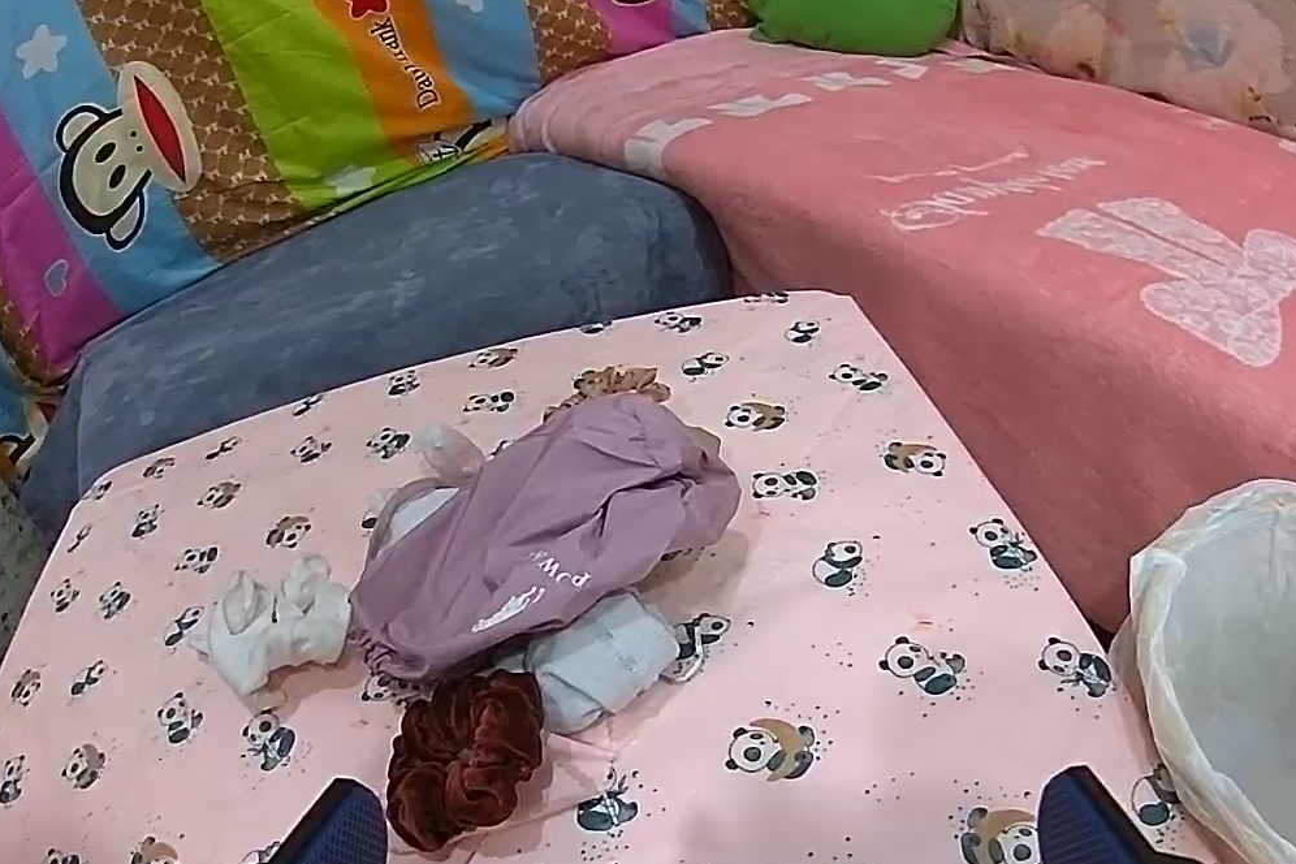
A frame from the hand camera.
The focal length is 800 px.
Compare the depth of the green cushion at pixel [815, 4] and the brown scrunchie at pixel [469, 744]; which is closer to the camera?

brown scrunchie

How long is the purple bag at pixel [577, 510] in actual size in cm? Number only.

17.6

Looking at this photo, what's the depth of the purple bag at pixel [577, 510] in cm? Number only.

33.7

